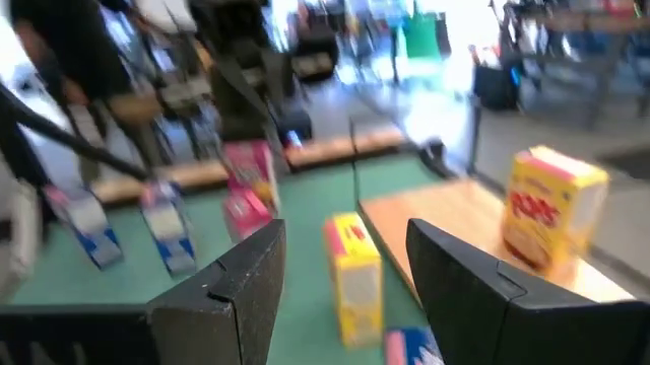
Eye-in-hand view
[request] What's the range from the camera to point 381,125?
[reply] approximately 329.0 cm
[request] dist point 113,289 to point 444,57?
[reply] approximately 451.6 cm
[request] What's the distance to point 444,57 from the camera position?
[reply] approximately 420.8 cm
[request] Need the closer of point 390,275 and point 63,238 to the camera.
[reply] point 390,275
[request] Check whether the distance from the camera to point 254,47 exceeds 60 cm. (yes/no)
[reply] no
[request] Is point 554,125 at less than 400 cm from the camera? (yes/no)
[reply] yes
